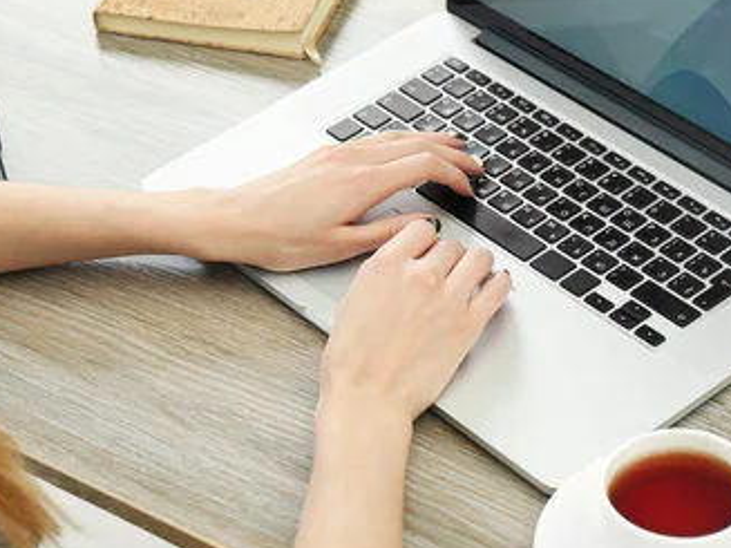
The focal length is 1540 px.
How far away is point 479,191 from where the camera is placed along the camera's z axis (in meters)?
1.11

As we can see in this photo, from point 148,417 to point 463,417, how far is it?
0.20m

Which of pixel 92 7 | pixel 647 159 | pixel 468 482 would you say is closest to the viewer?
pixel 468 482

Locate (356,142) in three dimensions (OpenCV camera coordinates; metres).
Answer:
(-0.01, -0.10, 1.12)

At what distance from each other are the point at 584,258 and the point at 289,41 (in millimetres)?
345

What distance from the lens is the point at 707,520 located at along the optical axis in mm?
849

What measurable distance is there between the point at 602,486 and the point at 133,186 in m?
0.47

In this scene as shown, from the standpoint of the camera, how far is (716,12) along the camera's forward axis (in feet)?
3.50

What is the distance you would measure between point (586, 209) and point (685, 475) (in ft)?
0.89

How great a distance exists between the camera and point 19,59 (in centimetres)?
127

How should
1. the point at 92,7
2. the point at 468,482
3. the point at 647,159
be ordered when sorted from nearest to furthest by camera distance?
the point at 468,482 < the point at 647,159 < the point at 92,7

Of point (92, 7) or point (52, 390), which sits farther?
point (92, 7)

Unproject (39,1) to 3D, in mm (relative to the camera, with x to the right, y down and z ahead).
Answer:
(-283, -237, 1328)

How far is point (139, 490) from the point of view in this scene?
93 centimetres

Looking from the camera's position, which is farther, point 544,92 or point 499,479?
point 544,92

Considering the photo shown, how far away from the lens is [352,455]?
910 millimetres

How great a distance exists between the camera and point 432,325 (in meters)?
0.99

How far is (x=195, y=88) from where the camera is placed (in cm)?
124

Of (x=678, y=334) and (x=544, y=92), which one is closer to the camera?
(x=678, y=334)

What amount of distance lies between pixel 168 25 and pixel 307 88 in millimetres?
143

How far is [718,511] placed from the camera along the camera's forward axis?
2.78ft

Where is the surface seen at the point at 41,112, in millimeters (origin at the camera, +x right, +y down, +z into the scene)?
(-258, -128, 1218)

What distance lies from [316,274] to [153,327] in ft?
0.39
